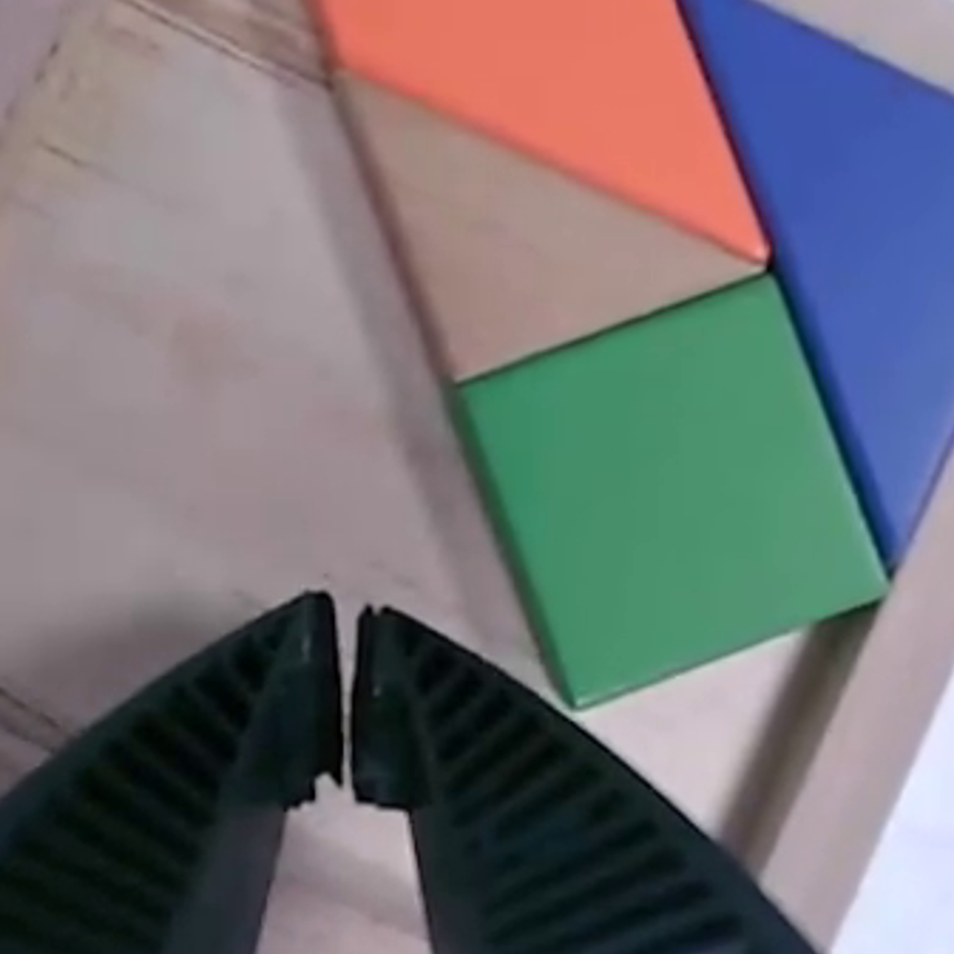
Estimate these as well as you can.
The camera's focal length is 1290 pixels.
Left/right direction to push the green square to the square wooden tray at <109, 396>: left.
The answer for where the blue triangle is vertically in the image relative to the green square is up.
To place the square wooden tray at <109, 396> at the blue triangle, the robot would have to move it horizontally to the right in the image.
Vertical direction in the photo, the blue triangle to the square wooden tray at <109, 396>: down.
